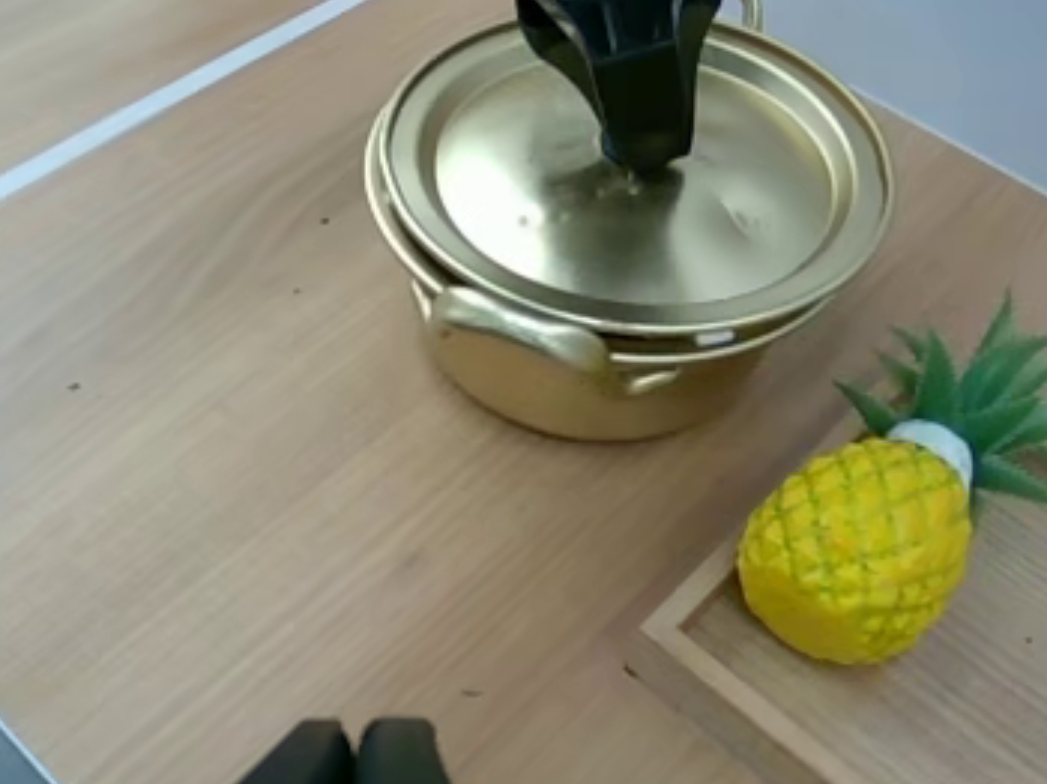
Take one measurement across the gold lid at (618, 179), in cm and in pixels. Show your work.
True span ≈ 16.7 cm
Opposite edges: (384, 179), (889, 179)
Span in pixels = 889 − 384 = 505 px
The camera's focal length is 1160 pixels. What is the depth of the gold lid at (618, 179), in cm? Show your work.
Depth = focal length × true span / span in pixels = 1160 × 16.7 / 505 = 38.4 cm
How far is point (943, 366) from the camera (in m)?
0.343
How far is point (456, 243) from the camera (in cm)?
35.6
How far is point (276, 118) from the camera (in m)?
0.499
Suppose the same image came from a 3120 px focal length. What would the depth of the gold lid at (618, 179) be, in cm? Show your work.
Depth = focal length × true span / span in pixels = 3120 × 16.7 / 505 = 103.2 cm
